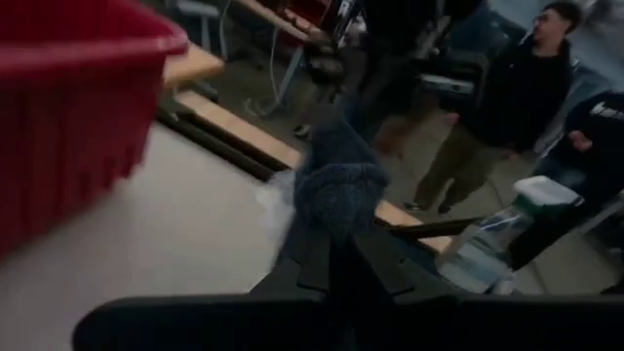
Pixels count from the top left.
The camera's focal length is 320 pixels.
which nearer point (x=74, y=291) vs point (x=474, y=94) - Point (x=474, y=94).
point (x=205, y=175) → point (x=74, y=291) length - 28.0 cm.
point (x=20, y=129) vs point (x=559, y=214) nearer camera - Point (x=20, y=129).
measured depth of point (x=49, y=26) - 41.9 cm.
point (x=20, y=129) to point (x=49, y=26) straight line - 27.3 cm.
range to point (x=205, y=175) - 58.1 cm.
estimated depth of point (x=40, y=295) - 32.1 cm.
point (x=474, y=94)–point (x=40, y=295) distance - 46.8 cm.
